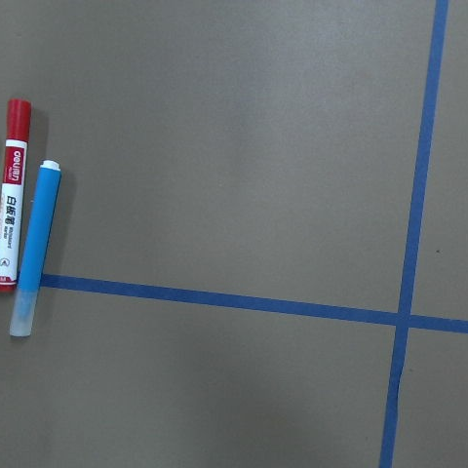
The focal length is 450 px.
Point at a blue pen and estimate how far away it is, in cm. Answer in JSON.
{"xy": [47, 184], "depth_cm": 33.6}
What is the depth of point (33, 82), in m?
0.348
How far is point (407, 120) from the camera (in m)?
0.353
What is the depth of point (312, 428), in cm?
35.2
